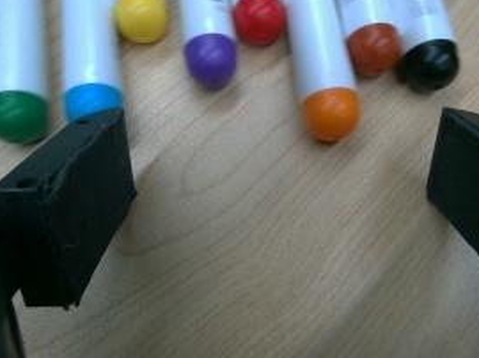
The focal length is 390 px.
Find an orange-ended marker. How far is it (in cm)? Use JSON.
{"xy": [330, 112], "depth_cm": 9.7}
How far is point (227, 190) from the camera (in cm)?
10.1
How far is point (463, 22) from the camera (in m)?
0.124
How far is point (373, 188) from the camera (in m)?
0.101
